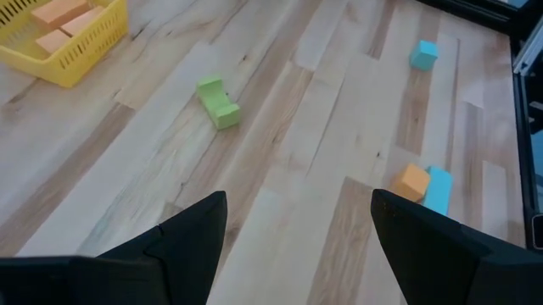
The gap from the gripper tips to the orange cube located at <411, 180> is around 25 cm.
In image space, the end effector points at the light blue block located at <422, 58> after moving up.
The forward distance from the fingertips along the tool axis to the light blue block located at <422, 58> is 37 cm.
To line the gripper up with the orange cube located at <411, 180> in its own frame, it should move 15 cm right and 8 cm down.
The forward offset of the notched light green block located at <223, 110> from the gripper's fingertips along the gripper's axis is 22 cm.
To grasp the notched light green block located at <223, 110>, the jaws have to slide left.
